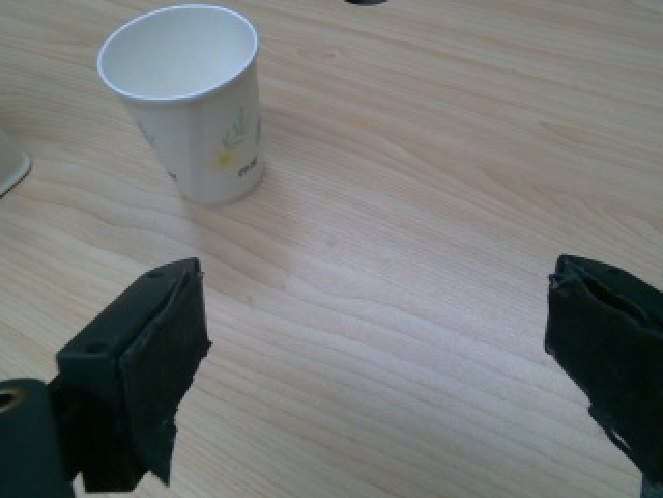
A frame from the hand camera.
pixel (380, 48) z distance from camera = 33.5 cm
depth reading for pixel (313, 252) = 23.8 cm
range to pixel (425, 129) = 28.7 cm
